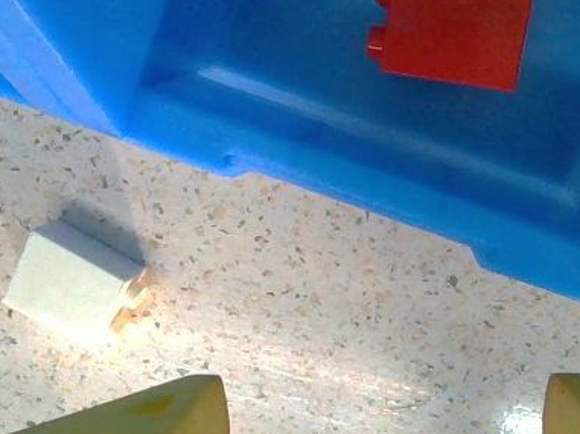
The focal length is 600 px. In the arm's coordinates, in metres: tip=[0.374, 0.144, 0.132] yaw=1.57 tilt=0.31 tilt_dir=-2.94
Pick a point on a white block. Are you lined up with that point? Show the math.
White block: pixel (73, 284)
Where the gripper would land: (403, 226)
Gap right in the image ≈ -0.116 m
Gap up in the image ≈ -0.018 m
Image right, in the arm's axes = (cos(yaw), sin(yaw)) = (cos(1.57), sin(1.57)) = (0.001, 1.000)
Image up, in the arm's axes = (-sin(yaw), cos(yaw)) = (-1.000, 0.001)
Move = gap right * image right + gap up * image up = -0.116 * (0.001, 1.000) + (-0.018) * (-1.000, 0.001) = (0.018, -0.116) m
Target = tip + move = (0.374, 0.144) + (0.018, -0.116) = (0.392, 0.028) m
Distance to move = sqrt(0.018^2 + (-0.116)^2) = 0.117 m
Lined up (within 0.02 m)? 0.117 >= 0.02, so no
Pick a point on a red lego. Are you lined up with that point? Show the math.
Red lego: pixel (455, 28)
Where the gripper would land: (403, 226)
Gap right in the image ≈ 0.015 m
Gap up in the image ≈ 0.065 m
Image right, in the arm's axes = (cos(yaw), sin(yaw)) = (cos(1.57), sin(1.57)) = (0.001, 1.000)
Image up, in the arm's axes = (-sin(yaw), cos(yaw)) = (-1.000, 0.001)
Move = gap right * image right + gap up * image up = 0.015 * (0.001, 1.000) + 0.065 * (-1.000, 0.001) = (-0.065, 0.015) m
Target = tip + move = (0.374, 0.144) + (-0.065, 0.015) = (0.309, 0.159) m
Distance to move = sqrt((-0.065)^2 + 0.015^2) = 0.067 m
Lined up (within 0.02 m)? 0.067 >= 0.02, so no
